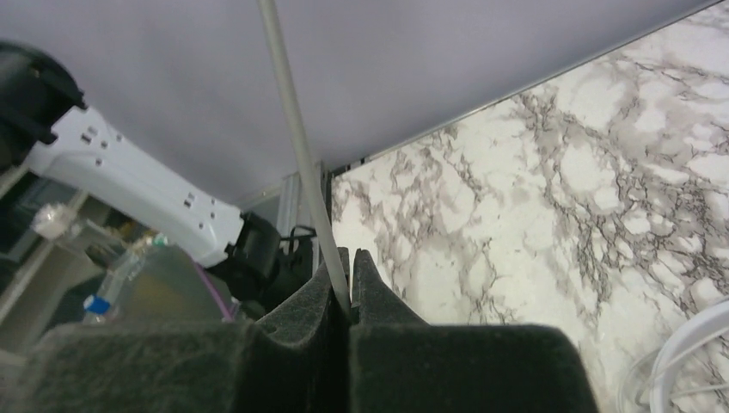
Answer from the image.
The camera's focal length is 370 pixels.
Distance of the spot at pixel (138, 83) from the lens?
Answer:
594 millimetres
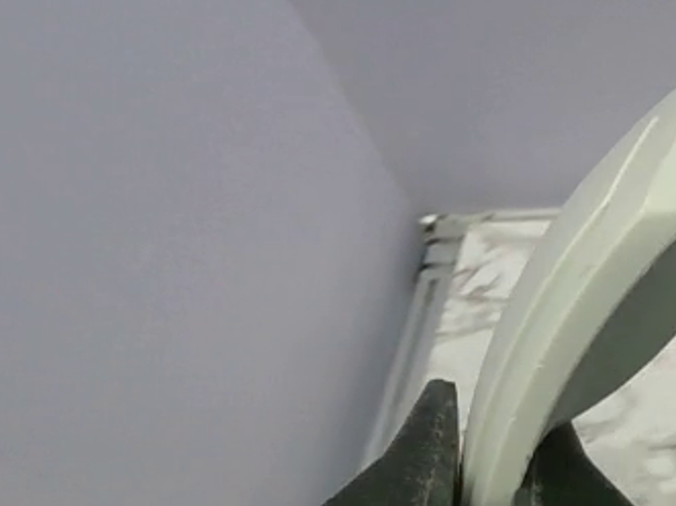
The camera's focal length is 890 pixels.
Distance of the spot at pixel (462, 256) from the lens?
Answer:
805 millimetres
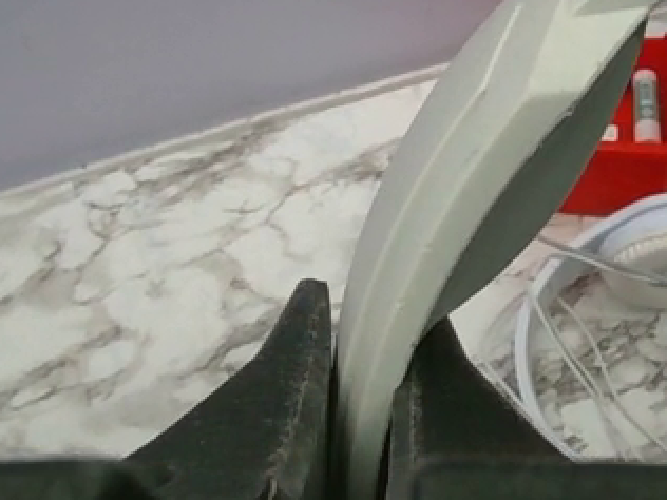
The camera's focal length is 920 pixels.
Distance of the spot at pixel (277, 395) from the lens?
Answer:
96 millimetres
